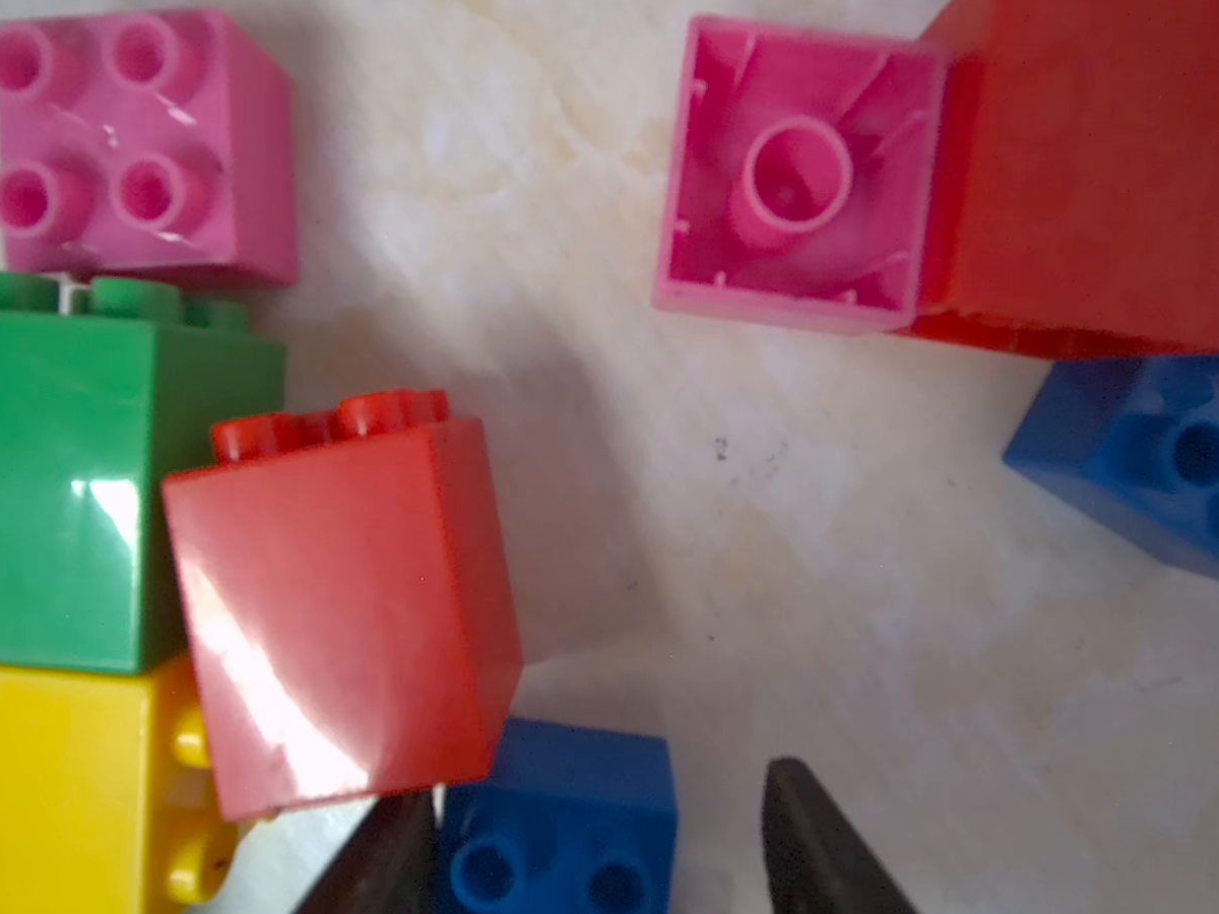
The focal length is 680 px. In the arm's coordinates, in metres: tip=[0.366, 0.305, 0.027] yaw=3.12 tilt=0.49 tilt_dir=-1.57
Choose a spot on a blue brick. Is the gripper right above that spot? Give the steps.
Blue brick: at (563, 876)
Going straight down, the gripper lands at: (602, 807)
Offset right in the image ≈ -0.005 m
Offset up in the image ≈ -0.006 m
Image right, in the arm's axes = (cos(yaw), sin(yaw)) = (cos(3.12), sin(3.12)) = (-1.000, 0.022)
Image up, in the arm's axes = (-sin(yaw), cos(yaw)) = (-0.022, -1.000)
Move = offset right * image right + offset up * image up = -0.005 * (-1.000, 0.022) + (-0.006) * (-0.022, -1.000) = (0.005, 0.006) m
Goal = tip + move = (0.366, 0.305) + (0.005, 0.006) = (0.371, 0.311) m
Length of the move = sqrt(0.005^2 + 0.006^2) = 0.008 m
Lined up (within 0.02 m)? 0.008 < 0.02, so yes
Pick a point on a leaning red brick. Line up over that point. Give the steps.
Leaning red brick: at (340, 613)
Going straight down, the gripper lands at: (602, 807)
Offset right in the image ≈ -0.031 m
Offset up in the image ≈ 0.029 m
Image right, in the arm's axes = (cos(yaw), sin(yaw)) = (cos(3.12), sin(3.12)) = (-1.000, 0.022)
Image up, in the arm's axes = (-sin(yaw), cos(yaw)) = (-0.022, -1.000)
Move = offset right * image right + offset up * image up = -0.031 * (-1.000, 0.022) + 0.029 * (-0.022, -1.000) = (0.030, -0.030) m
Goal = tip + move = (0.366, 0.305) + (0.030, -0.030) = (0.396, 0.275) m
Length of the move = sqrt(0.030^2 + (-0.030)^2) = 0.042 m
Lined up before the move (within 0.02 m)? 0.042 >= 0.02, so no
